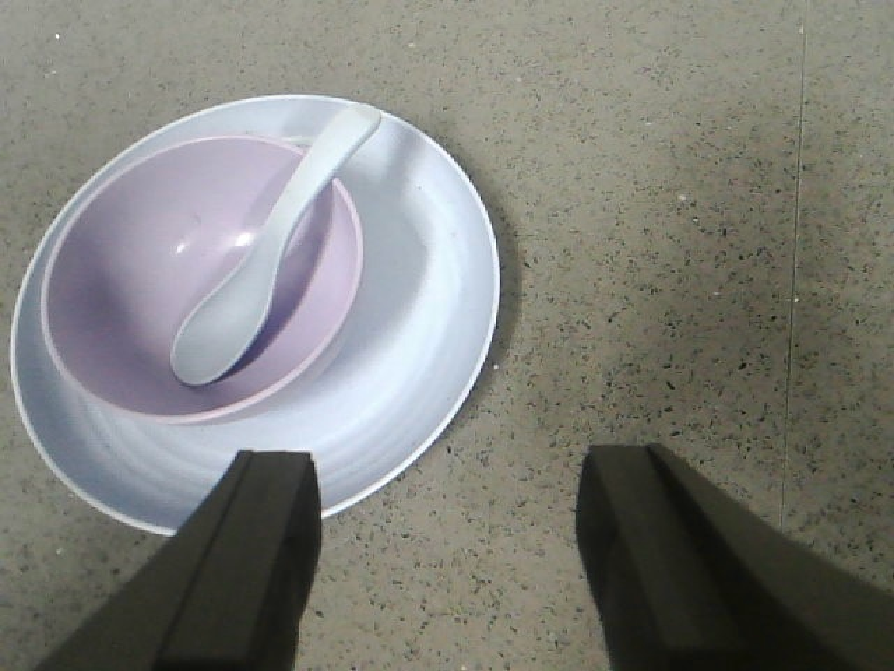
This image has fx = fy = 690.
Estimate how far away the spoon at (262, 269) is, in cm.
31.1
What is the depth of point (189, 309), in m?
0.34
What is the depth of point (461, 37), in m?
0.42
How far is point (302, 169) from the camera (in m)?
0.30
